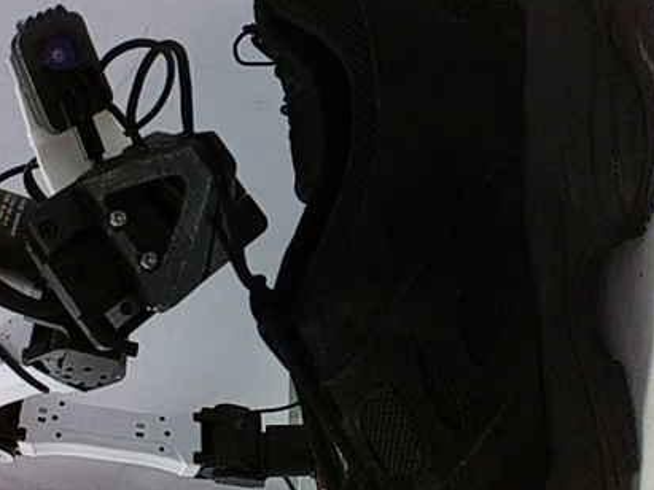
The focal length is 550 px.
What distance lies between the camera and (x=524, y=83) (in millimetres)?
123

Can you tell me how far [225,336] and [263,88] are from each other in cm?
35.2

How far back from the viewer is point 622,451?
0.139 meters

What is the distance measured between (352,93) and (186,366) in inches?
28.34

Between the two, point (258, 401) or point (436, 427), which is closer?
point (436, 427)

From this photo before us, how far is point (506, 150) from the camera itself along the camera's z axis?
0.126 metres

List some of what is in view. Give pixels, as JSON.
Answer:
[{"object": "thin black lace", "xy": [263, 301]}]

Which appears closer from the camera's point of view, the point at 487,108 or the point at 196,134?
the point at 487,108

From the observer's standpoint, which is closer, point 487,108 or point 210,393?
point 487,108

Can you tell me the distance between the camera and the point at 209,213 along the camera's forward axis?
0.190 m

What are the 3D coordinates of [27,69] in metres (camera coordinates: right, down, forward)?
(-0.133, -0.074, 0.208)

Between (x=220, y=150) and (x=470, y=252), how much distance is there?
0.093m

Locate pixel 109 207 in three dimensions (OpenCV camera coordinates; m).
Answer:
(-0.089, -0.014, 0.212)

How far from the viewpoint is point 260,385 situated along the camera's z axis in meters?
0.808

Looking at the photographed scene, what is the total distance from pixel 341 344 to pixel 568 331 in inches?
2.54

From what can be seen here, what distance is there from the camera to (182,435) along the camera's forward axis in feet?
1.824

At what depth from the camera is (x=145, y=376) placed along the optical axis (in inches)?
30.61

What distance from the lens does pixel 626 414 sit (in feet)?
0.466
